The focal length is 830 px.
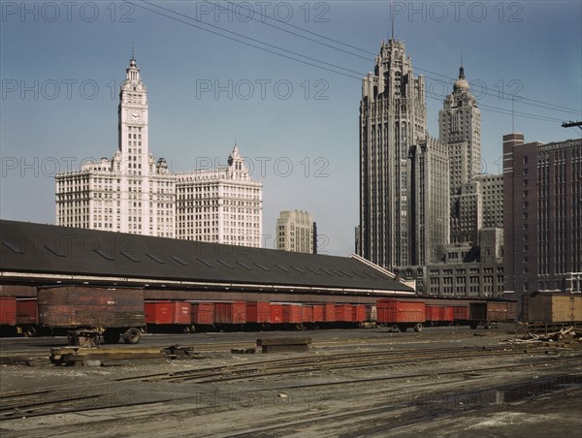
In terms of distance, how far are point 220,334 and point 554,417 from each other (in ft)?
149

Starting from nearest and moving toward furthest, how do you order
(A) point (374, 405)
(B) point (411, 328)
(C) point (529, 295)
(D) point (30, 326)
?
1. (A) point (374, 405)
2. (D) point (30, 326)
3. (C) point (529, 295)
4. (B) point (411, 328)

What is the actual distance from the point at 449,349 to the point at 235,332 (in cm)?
2816

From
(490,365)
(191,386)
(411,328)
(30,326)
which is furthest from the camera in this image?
(411,328)

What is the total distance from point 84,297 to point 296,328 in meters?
34.1

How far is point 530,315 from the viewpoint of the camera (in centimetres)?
6569

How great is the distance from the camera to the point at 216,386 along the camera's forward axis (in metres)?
23.8

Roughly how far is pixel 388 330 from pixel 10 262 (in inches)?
1275

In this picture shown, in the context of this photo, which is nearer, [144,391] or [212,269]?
[144,391]

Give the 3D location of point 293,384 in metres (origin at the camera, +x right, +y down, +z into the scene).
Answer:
(0.07, 4.88, 24.44)

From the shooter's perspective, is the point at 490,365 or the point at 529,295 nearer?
the point at 490,365

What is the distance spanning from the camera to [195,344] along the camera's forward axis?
143ft

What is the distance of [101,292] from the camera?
143 ft

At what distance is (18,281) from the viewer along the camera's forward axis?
5669 centimetres

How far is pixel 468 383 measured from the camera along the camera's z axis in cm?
2470

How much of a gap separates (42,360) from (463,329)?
5326 cm

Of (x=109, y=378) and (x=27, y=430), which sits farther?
(x=109, y=378)

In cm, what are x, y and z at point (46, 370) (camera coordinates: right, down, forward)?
(-848, 525, 2869)

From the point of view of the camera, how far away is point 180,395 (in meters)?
21.5

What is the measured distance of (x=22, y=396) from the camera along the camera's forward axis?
2141cm

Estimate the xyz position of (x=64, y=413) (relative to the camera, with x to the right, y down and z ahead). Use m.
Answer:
(-5.11, 4.39, 18.70)

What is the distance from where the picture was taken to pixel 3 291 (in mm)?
55344

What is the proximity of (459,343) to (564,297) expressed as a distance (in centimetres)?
2247
